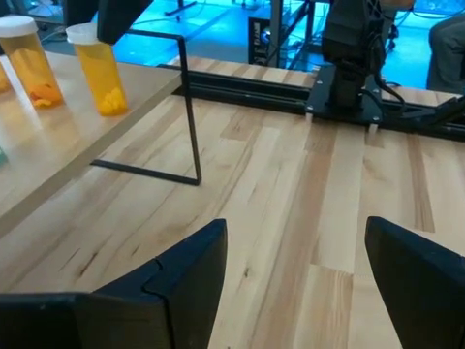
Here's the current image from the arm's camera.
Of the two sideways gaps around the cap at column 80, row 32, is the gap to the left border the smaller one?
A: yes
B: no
A
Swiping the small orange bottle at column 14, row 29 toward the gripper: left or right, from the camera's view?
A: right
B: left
A
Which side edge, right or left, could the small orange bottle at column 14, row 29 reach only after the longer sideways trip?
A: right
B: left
A
